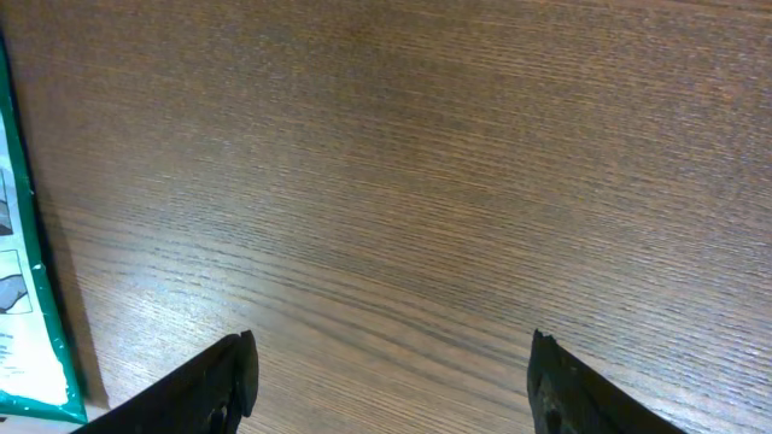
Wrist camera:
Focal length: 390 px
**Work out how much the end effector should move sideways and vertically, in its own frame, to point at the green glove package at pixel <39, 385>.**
Left: 21.9 centimeters, down: 12.9 centimeters.

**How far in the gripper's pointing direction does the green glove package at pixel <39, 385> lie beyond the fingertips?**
10.7 centimeters.

